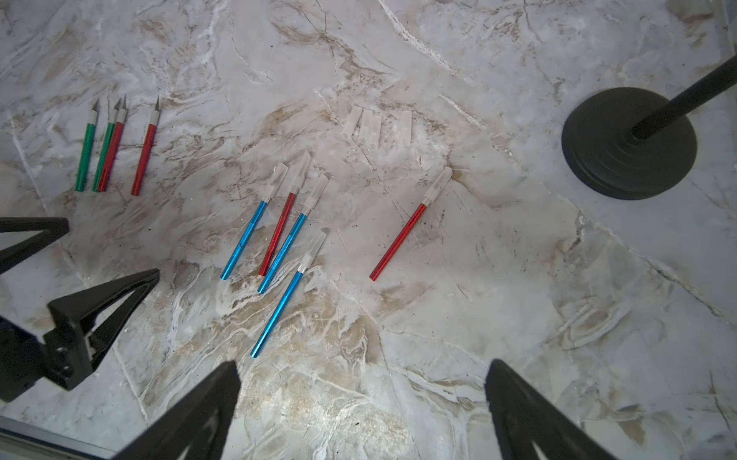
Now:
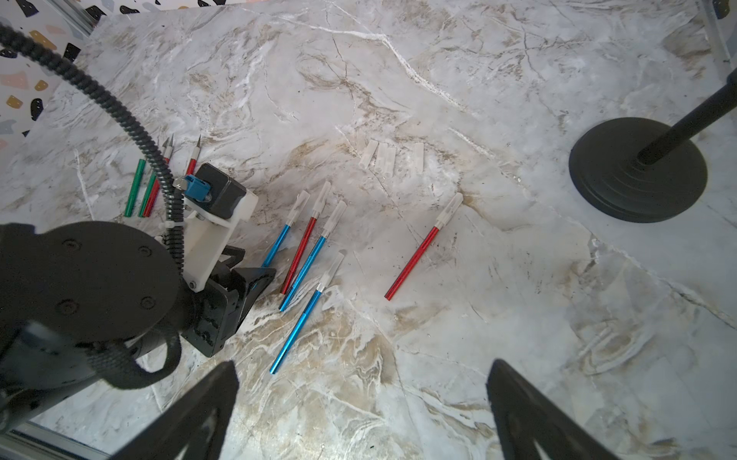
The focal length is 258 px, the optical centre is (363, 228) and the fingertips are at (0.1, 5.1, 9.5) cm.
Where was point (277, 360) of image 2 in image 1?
[259, 343]
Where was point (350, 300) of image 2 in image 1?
[333, 281]
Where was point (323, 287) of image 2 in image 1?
[305, 268]
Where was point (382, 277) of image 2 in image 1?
[367, 257]
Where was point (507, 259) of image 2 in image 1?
[494, 237]
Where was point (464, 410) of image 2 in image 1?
[447, 386]
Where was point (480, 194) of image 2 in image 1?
[469, 169]
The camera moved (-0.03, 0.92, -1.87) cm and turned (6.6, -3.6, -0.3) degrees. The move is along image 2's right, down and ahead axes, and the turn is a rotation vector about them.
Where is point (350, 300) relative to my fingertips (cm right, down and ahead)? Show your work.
In image 1: (333, 281)
Lens distortion: small, but non-square pixels can throw off triangulation
Depth ≈ 29.4 cm
Right of the camera ≈ -1.5 cm
Down from the camera ≈ 7.6 cm
Offset = (right, down, depth) - fingertips = (-1.5, 7.6, 29.4) - (0.1, 5.1, 9.5) = (-1.6, 2.5, 19.9) cm
Between the fingers? no
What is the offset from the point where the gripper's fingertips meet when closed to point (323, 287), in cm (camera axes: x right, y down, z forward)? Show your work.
In image 1: (305, 268)
Lens distortion: small, but non-square pixels can throw off triangulation
Depth ≈ 29.8 cm
Right of the camera ≈ -4.5 cm
Down from the camera ≈ 6.4 cm
Offset = (right, down, depth) - fingertips = (-4.5, 6.4, 29.8) - (0.1, 5.1, 9.5) = (-4.6, 1.3, 20.3) cm
Between the fingers? no
